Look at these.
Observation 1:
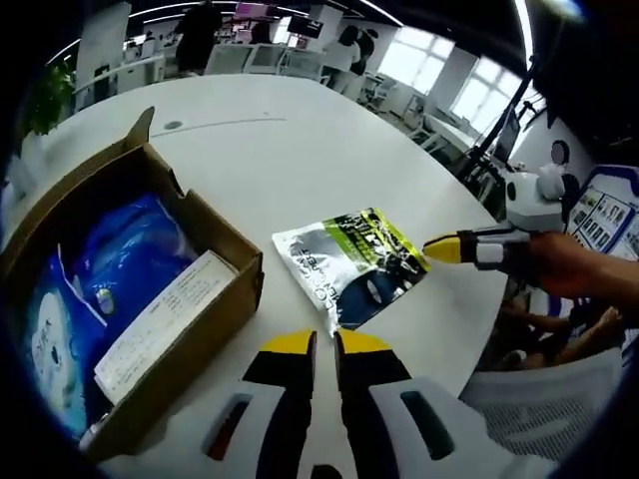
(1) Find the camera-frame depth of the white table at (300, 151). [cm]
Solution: The white table at (300, 151) has a depth from the camera of 33.7 centimetres.
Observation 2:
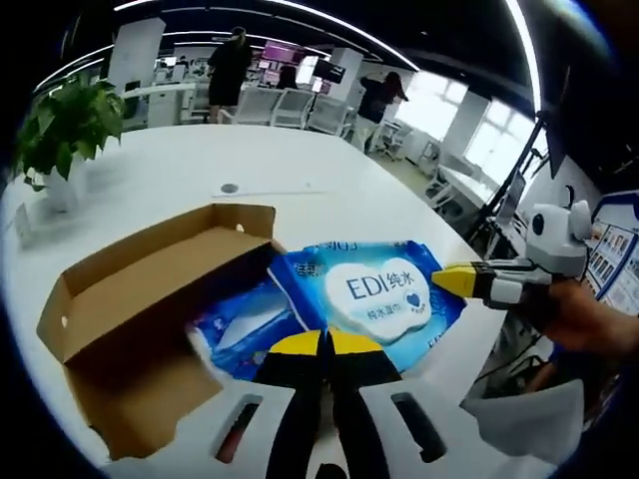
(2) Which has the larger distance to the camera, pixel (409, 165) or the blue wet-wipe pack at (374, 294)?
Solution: Of pixel (409, 165) and the blue wet-wipe pack at (374, 294), the more distant from the viewpoint is pixel (409, 165).
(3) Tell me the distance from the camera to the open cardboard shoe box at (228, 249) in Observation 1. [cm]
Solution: The range from the camera to the open cardboard shoe box at (228, 249) in Observation 1 is 10.8 centimetres.
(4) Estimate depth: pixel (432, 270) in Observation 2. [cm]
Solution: Pixel (432, 270) in Observation 2 lies at roughly 20.0 centimetres from the camera.
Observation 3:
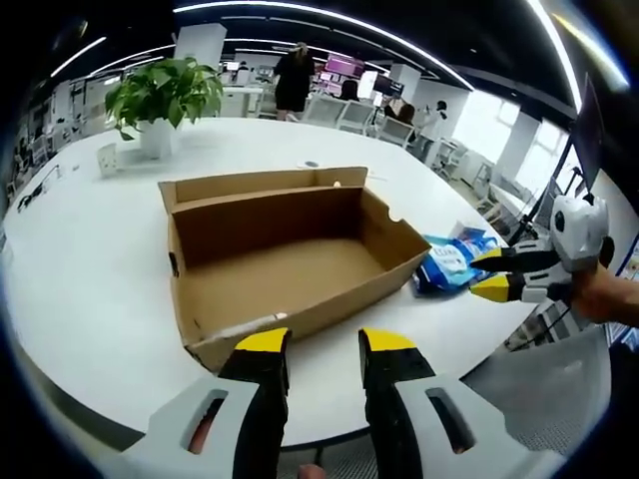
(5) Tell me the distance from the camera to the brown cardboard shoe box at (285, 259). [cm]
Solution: The z-distance from the camera to the brown cardboard shoe box at (285, 259) is 29.5 centimetres.
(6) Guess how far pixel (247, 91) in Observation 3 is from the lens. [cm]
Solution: Relative to the camera, pixel (247, 91) in Observation 3 sits at a depth of 231.9 centimetres.
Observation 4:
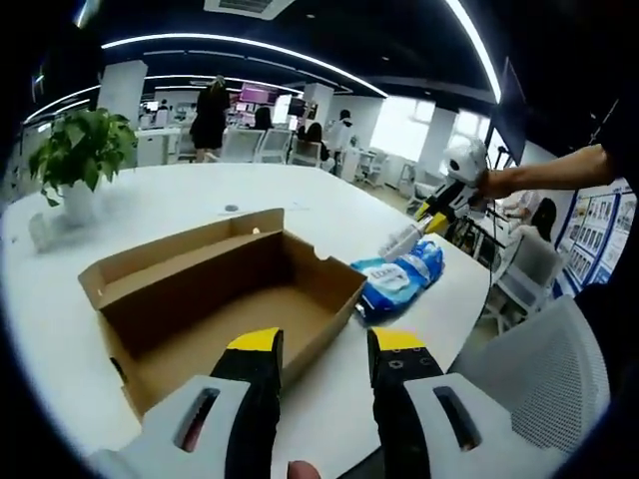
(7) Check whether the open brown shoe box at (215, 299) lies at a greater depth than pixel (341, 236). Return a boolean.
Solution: false
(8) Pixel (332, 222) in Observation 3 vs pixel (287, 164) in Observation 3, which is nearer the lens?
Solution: Looking at pixel (332, 222) in Observation 3 and pixel (287, 164) in Observation 3, what sits nearer the lens is pixel (332, 222) in Observation 3.
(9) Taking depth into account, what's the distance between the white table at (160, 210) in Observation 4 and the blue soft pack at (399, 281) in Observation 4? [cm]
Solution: distance from the white table at (160, 210) in Observation 4 to the blue soft pack at (399, 281) in Observation 4 is roughly 60.4 centimetres
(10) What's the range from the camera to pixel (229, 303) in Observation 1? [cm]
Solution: Measured from the camera, pixel (229, 303) in Observation 1 is 10.2 centimetres away.
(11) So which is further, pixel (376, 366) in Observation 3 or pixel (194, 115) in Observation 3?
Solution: Between pixel (376, 366) in Observation 3 and pixel (194, 115) in Observation 3, the object deeper in the scene is pixel (194, 115) in Observation 3.
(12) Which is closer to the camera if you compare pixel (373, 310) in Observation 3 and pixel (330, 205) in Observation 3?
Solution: Looking at pixel (373, 310) in Observation 3 and pixel (330, 205) in Observation 3, what sits nearer the lens is pixel (373, 310) in Observation 3.
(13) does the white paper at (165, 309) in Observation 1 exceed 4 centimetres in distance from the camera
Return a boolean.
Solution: true
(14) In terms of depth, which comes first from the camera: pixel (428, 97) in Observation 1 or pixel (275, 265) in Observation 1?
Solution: The nearer to the camera, of pixel (428, 97) in Observation 1 and pixel (275, 265) in Observation 1, is pixel (275, 265) in Observation 1.
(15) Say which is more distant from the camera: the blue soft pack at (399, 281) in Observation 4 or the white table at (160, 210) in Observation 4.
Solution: Between the blue soft pack at (399, 281) in Observation 4 and the white table at (160, 210) in Observation 4, the one lying at greater depth is the white table.
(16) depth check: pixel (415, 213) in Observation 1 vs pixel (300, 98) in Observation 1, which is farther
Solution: Between pixel (300, 98) in Observation 1 and pixel (415, 213) in Observation 1, the one that lies farther from the camera is pixel (300, 98) in Observation 1.
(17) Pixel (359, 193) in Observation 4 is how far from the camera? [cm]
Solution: The camera's distance to pixel (359, 193) in Observation 4 comes out to 99.3 centimetres.
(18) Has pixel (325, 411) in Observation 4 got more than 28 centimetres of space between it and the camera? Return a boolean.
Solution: false
